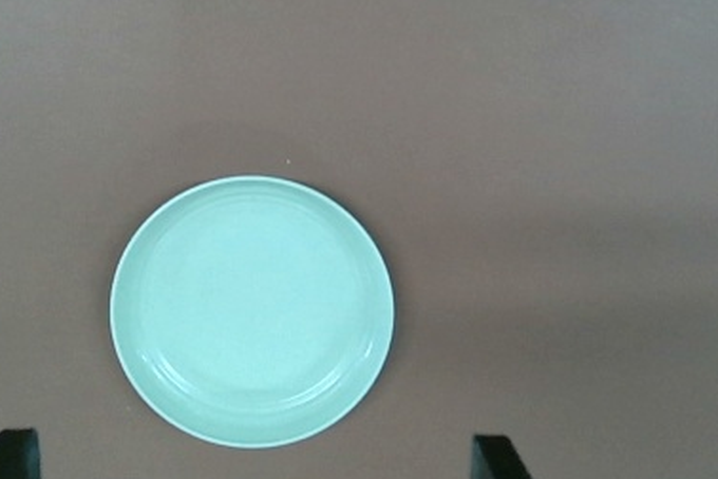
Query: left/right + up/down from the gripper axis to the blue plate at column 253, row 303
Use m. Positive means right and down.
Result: (-0.03, 0.07)
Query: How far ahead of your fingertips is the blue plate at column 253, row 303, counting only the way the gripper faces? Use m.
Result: 0.37
